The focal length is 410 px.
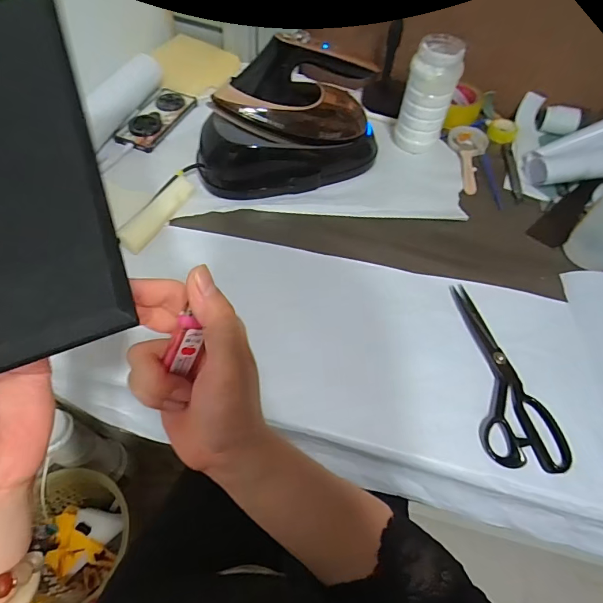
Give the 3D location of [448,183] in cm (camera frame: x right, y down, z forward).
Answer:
(25.2, -20.2, 70.0)

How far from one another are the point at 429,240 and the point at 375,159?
178mm

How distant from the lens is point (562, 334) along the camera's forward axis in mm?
590

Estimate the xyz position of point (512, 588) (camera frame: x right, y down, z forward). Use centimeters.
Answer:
(54.4, 74.0, 105.2)

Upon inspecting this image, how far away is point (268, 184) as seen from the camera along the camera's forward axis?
65.3 cm

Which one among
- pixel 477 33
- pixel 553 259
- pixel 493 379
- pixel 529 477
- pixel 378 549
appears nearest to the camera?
pixel 378 549

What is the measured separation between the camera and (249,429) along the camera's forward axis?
0.781 feet

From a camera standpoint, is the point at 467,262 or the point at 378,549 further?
the point at 467,262

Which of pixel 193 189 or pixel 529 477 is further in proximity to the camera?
pixel 193 189

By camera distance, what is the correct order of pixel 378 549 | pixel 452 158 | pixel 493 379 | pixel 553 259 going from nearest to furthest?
pixel 378 549, pixel 493 379, pixel 553 259, pixel 452 158

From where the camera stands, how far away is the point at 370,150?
0.699 metres

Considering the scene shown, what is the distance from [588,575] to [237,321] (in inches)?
47.86

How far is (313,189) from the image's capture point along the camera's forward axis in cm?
67.7

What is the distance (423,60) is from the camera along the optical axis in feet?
2.079

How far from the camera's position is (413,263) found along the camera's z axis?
2.190ft

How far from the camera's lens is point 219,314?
213 millimetres

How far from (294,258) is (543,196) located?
440mm

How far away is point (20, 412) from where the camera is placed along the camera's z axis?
0.232m

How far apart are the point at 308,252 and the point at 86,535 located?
79.5 centimetres

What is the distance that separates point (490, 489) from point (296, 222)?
464 millimetres

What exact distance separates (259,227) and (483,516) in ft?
1.673

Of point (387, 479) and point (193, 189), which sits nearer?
point (387, 479)

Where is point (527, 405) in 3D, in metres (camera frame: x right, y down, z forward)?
(0.265, 0.122, 0.480)
